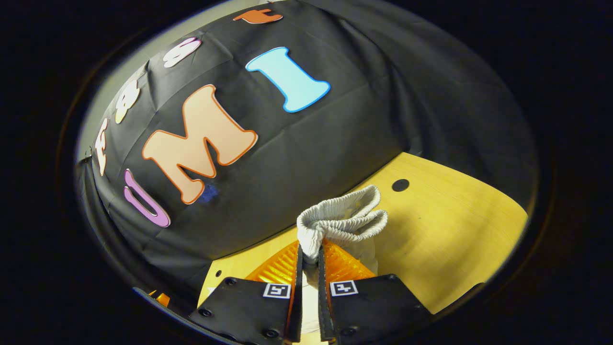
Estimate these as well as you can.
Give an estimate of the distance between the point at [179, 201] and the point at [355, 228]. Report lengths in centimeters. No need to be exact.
62
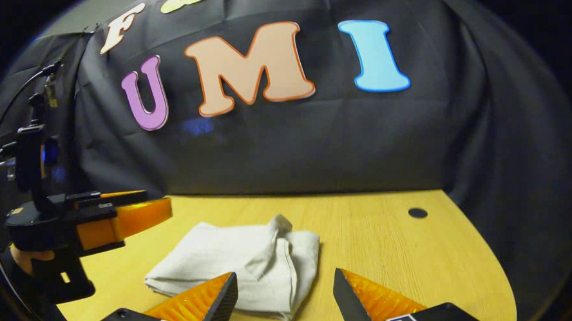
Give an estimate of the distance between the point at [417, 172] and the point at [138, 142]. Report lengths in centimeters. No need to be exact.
99
